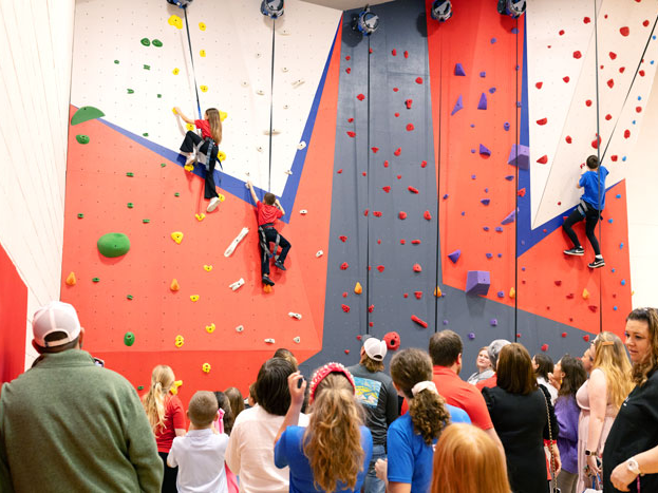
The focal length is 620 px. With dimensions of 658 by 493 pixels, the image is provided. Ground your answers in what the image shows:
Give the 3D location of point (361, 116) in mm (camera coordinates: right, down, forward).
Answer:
(403, -1605, 7636)

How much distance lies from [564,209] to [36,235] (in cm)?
682

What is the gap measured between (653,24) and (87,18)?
7.18 m

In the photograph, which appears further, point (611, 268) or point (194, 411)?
point (611, 268)

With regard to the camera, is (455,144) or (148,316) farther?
(455,144)

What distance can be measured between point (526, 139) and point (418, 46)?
185cm

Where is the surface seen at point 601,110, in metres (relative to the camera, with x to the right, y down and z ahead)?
(3.59, -1.80, 8.23)

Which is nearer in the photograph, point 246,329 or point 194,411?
point 194,411

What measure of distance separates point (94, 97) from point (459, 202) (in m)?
4.44

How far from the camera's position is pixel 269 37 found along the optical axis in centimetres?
729

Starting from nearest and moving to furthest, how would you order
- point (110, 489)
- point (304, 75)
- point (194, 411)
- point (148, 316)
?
point (110, 489)
point (194, 411)
point (148, 316)
point (304, 75)

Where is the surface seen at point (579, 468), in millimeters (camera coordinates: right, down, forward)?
(1623, 1439, 4043)

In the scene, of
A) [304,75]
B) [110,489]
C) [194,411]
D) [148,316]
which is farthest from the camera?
[304,75]

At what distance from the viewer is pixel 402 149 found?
7.72m

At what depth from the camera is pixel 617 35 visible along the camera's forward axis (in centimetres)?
827

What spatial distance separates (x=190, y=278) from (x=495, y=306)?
12.5ft

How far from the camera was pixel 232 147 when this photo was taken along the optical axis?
6.93 metres

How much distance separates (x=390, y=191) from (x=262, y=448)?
17.7 feet

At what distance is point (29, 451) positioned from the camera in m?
1.65

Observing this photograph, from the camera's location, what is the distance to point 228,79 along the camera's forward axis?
275 inches

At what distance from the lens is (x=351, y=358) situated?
713 centimetres

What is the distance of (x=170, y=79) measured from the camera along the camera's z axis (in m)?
6.63

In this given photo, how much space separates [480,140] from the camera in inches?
313
